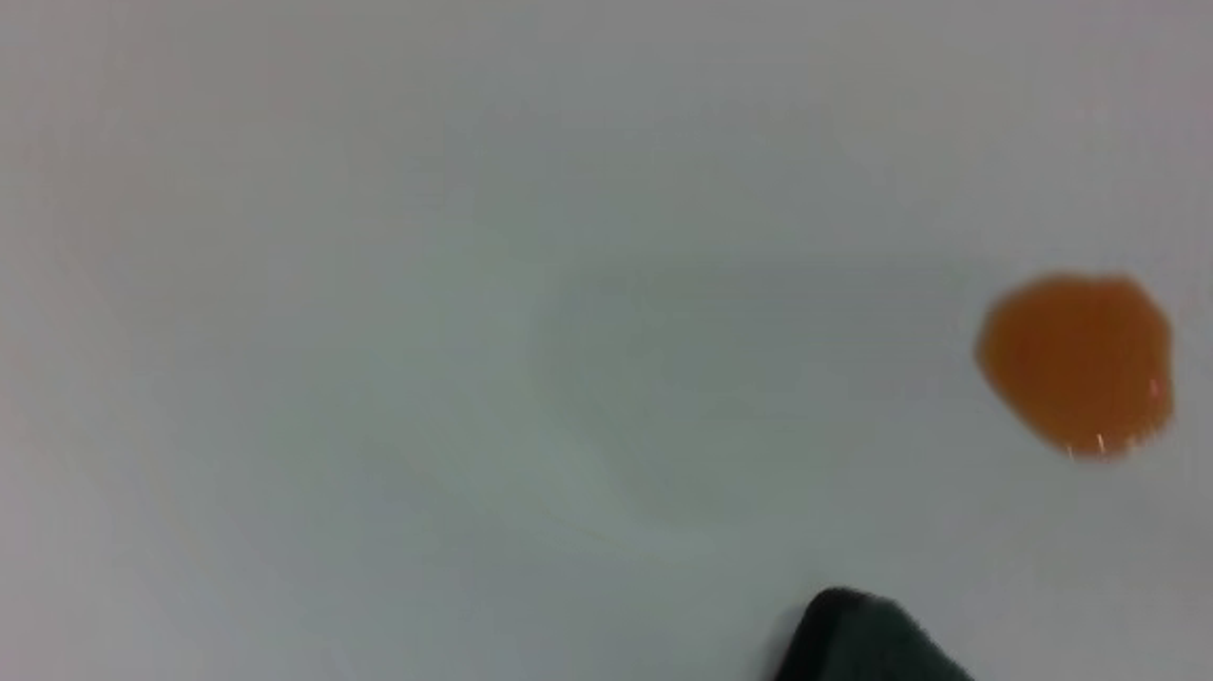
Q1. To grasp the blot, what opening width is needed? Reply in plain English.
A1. Measured across, the blot comes to 4.0 centimetres.

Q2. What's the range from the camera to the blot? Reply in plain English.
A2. Measured from the camera, the blot is 26.6 centimetres away.

